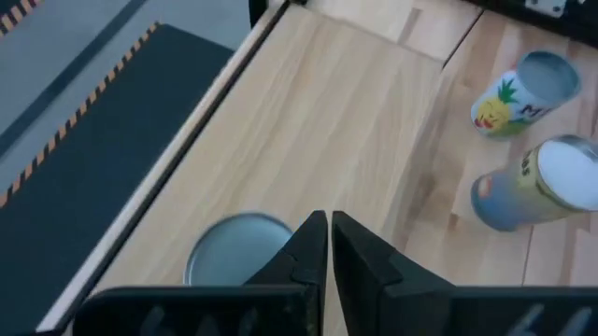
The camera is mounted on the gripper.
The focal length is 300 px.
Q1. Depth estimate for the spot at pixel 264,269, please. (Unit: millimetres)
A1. around 65mm

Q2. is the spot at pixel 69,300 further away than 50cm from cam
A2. no

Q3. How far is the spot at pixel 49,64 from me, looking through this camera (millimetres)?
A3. around 1340mm

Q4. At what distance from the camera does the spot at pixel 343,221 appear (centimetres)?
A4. around 9.5cm

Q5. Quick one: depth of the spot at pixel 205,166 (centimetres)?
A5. around 28.3cm

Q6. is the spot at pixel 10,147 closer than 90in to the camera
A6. yes

